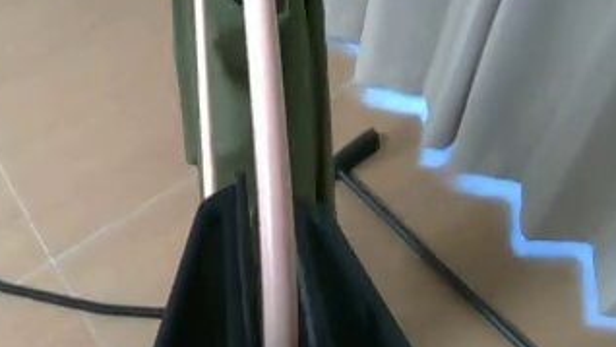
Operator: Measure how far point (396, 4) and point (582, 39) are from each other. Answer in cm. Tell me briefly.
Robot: Looks like 27.3 centimetres.
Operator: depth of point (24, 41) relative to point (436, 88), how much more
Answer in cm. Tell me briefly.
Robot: Point (24, 41) is 31.9 centimetres farther back.
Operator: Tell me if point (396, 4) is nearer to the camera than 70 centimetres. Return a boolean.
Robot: False
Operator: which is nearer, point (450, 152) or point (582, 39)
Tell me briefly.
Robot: Point (582, 39) sits closer.
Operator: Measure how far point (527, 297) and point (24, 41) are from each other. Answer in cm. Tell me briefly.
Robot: I'd say 123.5 centimetres.
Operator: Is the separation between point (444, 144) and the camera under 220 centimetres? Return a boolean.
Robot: True
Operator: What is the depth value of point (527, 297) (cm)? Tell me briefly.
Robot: 111.4 centimetres.
